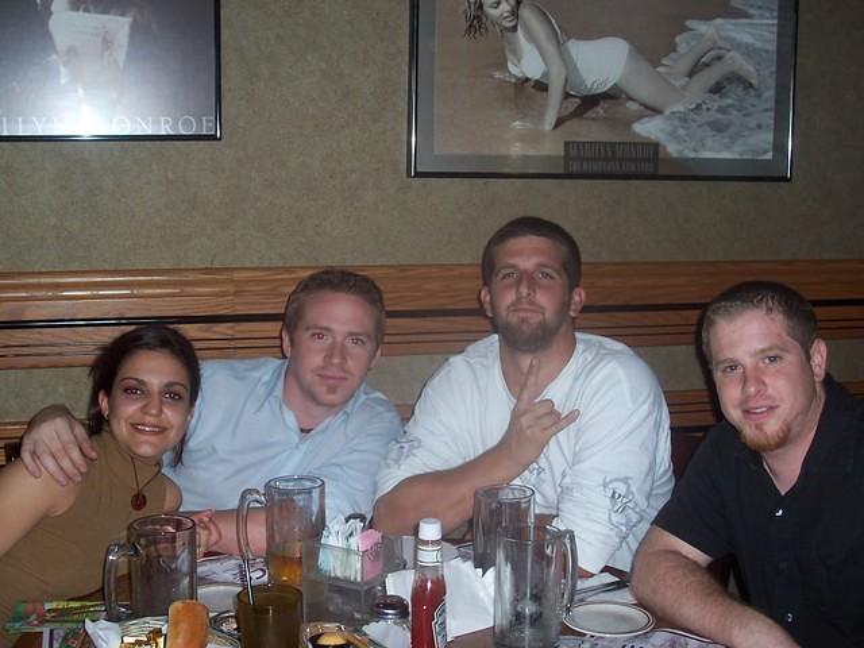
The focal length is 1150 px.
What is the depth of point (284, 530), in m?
1.785
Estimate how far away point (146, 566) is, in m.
1.557
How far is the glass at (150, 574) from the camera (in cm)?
160.5
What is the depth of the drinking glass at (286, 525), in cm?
183.2
